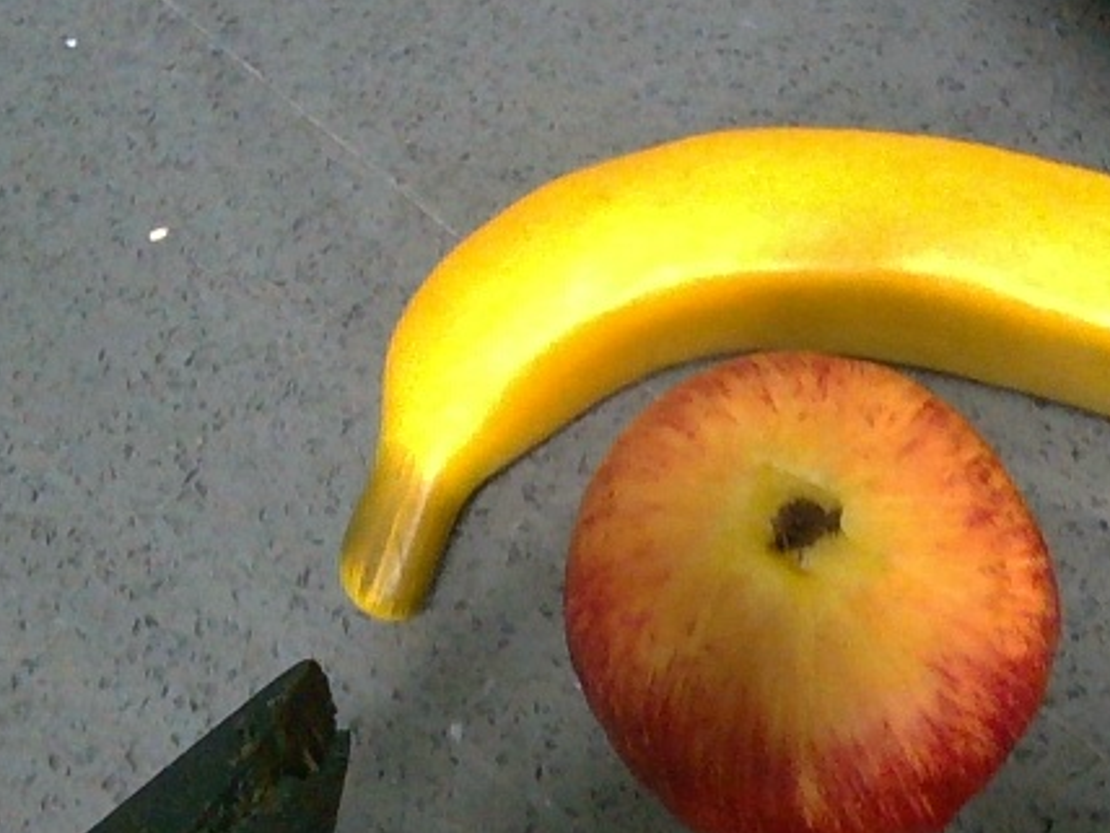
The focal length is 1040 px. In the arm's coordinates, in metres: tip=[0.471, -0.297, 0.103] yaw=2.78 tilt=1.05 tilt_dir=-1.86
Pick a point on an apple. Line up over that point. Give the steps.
Apple: pixel (810, 603)
Where the gripper would land: (749, 731)
Gap right in the image ≈ 0.007 m
Gap up in the image ≈ 0.015 m
Image right, in the arm's axes = (cos(yaw), sin(yaw)) = (cos(2.78), sin(2.78)) = (-0.935, 0.354)
Image up, in the arm's axes = (-sin(yaw), cos(yaw)) = (-0.354, -0.935)
Move = gap right × image right + gap up × image up = 0.007 × (-0.935, 0.354) + 0.015 × (-0.354, -0.935) = (-0.012, -0.012) m
New position = tip + move = (0.471, -0.297) + (-0.012, -0.012) = (0.459, -0.309) m
Distance to move = √((-0.012)² + (-0.012)²) = 0.017 m
Already lined up (within 0.02 m)? 0.017 < 0.02, so yes
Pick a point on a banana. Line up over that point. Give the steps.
Banana: pixel (862, 276)
Where the gripper would land: (749, 731)
Gap right in the image ≈ 0.021 m
Gap up in the image ≈ 0.083 m
Image right, in the arm's axes = (cos(yaw), sin(yaw)) = (cos(2.78), sin(2.78)) = (-0.935, 0.354)
Image up, in the arm's axes = (-sin(yaw), cos(yaw)) = (-0.354, -0.935)
Move = gap right × image right + gap up × image up = 0.021 × (-0.935, 0.354) + 0.083 × (-0.354, -0.935) = (-0.049, -0.070) m
New position = tip + move = (0.471, -0.297) + (-0.049, -0.070) = (0.422, -0.367) m
Distance to move = √((-0.049)² + (-0.070)²) = 0.085 m
Already lined up (within 0.02 m)? 0.085 ≥ 0.02, so no
